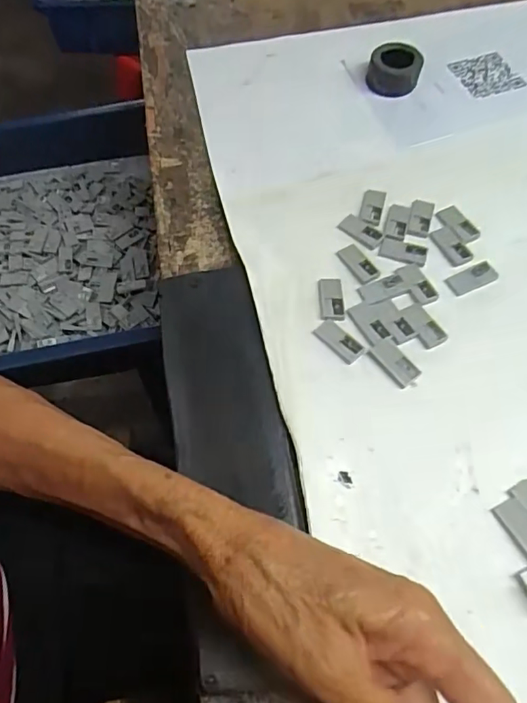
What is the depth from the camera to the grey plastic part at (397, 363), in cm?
29.6
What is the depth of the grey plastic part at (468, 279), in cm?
32.3
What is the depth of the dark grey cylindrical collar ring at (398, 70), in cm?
40.1
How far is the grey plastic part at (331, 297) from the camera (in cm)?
31.7
